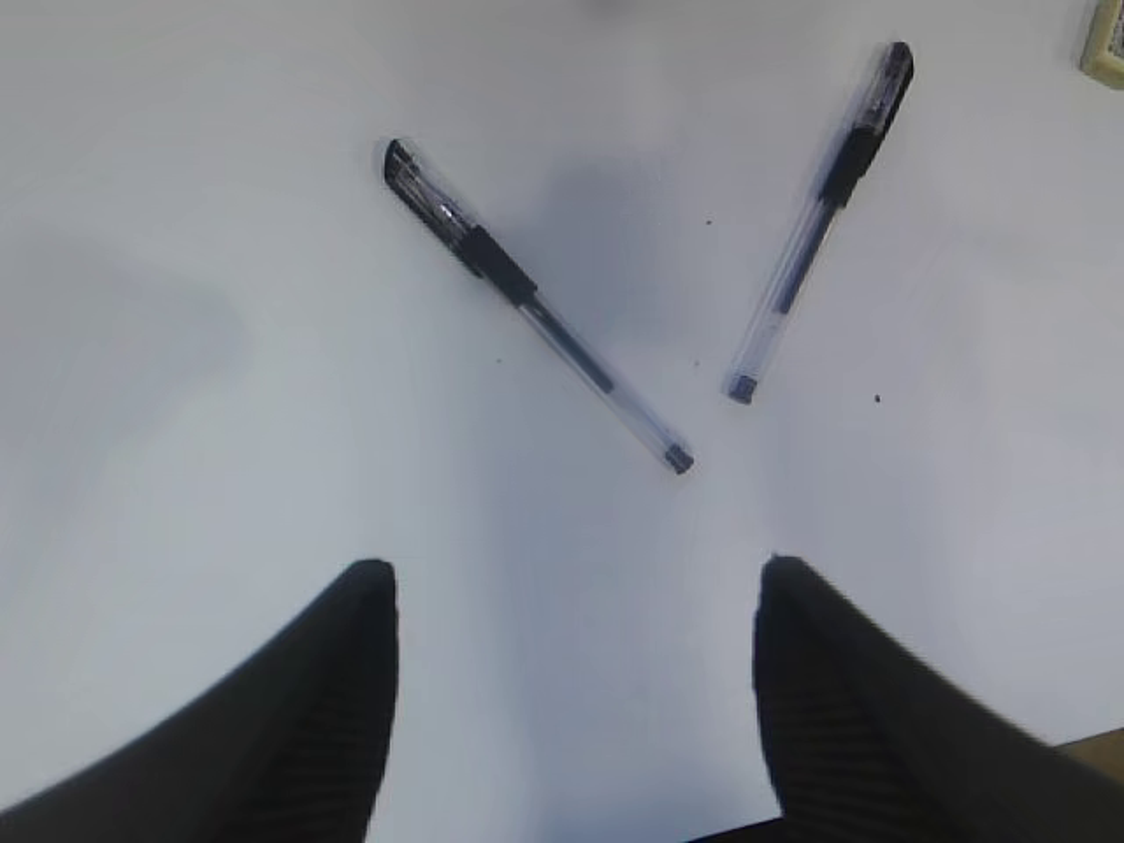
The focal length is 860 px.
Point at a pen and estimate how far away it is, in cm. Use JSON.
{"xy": [856, 153], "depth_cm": 32.2}
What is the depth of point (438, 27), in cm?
30.0
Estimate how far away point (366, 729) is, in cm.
10.3
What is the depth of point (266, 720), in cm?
7.9
